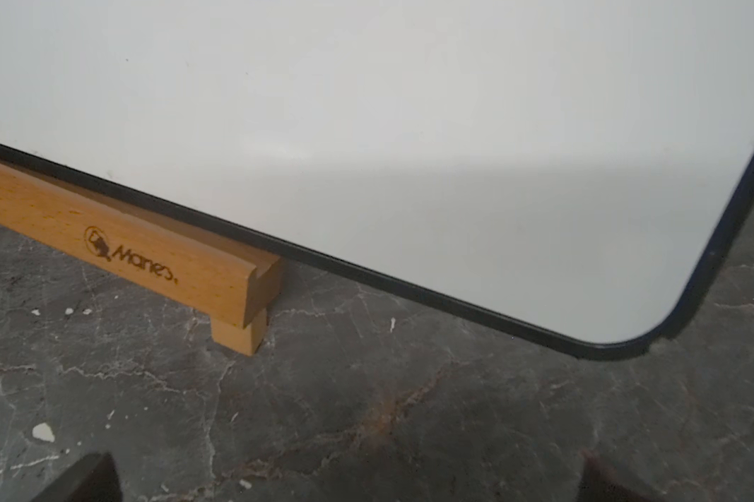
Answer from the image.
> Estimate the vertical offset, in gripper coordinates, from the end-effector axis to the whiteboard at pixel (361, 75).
58 millimetres up
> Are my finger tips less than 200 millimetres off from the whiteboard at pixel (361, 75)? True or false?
true
